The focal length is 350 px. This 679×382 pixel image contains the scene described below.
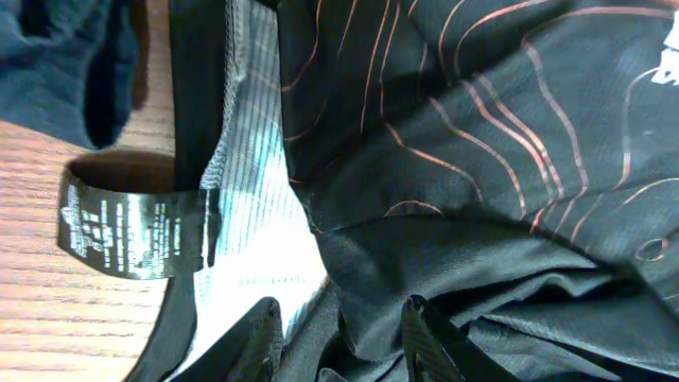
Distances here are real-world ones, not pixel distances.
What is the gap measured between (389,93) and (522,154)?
0.054 metres

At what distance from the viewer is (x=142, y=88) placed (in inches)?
4.21

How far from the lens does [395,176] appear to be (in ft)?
0.399

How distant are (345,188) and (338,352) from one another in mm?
74

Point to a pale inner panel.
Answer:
(249, 212)

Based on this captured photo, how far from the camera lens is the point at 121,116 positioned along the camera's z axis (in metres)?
0.098

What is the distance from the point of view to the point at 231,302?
13.3 centimetres

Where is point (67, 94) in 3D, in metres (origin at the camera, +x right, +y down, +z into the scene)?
(-0.068, -0.024, 0.084)

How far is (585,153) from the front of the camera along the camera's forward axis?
0.418 feet

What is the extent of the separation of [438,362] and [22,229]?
0.438ft

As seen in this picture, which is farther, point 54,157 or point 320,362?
point 320,362

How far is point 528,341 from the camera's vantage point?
0.150m

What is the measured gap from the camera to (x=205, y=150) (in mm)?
111

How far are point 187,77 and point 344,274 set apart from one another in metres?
0.085

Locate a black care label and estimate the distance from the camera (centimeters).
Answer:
(134, 229), 10.1 centimeters

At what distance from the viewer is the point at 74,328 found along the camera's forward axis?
12.5cm

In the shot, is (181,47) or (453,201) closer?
(181,47)

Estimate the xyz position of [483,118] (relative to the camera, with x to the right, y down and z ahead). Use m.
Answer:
(0.049, -0.026, 0.119)
